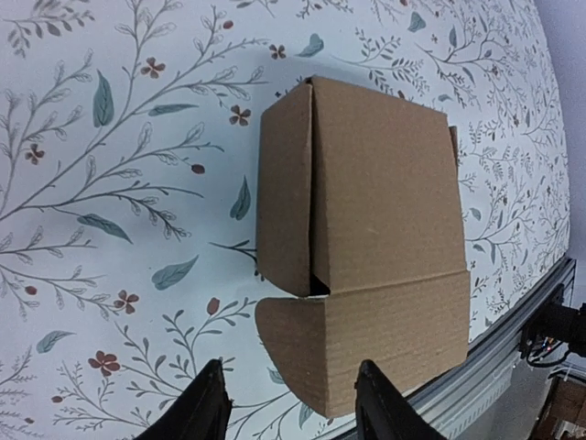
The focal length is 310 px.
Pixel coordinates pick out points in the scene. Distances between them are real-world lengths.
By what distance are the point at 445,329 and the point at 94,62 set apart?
255mm

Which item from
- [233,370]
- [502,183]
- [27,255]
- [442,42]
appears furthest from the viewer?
[502,183]

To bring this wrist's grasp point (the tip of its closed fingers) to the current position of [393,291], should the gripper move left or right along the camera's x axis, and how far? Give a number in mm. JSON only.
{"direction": "right", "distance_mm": 48}

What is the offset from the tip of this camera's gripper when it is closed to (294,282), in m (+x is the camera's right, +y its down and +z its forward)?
(0.002, -0.020, 0.055)

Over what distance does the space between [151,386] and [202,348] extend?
4.6 centimetres

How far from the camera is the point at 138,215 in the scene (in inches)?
6.50

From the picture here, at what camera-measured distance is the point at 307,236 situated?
13.5cm

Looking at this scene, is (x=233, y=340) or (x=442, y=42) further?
(x=442, y=42)

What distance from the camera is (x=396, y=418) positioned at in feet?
0.196

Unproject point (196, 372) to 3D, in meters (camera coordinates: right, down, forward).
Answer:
(-0.062, 0.105, 0.183)

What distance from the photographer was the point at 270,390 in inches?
8.12

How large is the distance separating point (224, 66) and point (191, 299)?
0.147 meters

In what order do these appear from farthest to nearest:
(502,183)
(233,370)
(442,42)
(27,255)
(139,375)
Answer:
(502,183), (442,42), (233,370), (139,375), (27,255)

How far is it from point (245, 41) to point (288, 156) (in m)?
0.095

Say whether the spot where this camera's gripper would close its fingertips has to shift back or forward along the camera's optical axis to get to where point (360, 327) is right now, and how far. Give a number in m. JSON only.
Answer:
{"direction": "forward", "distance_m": 0.035}

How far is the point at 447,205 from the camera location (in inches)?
6.48

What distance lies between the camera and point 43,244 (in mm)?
141

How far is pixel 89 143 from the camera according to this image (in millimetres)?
150

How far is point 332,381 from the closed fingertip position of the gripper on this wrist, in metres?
0.037

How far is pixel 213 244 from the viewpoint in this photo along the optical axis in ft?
0.605

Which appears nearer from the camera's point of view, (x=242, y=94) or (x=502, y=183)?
(x=242, y=94)

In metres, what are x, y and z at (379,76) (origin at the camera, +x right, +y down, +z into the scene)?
(0.072, -0.112, 0.229)

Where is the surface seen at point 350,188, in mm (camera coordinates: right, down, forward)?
(26, -12, 136)

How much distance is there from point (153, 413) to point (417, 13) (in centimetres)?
40.8

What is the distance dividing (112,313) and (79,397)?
0.231 feet

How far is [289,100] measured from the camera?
153 millimetres

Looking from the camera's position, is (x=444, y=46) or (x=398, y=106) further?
(x=444, y=46)
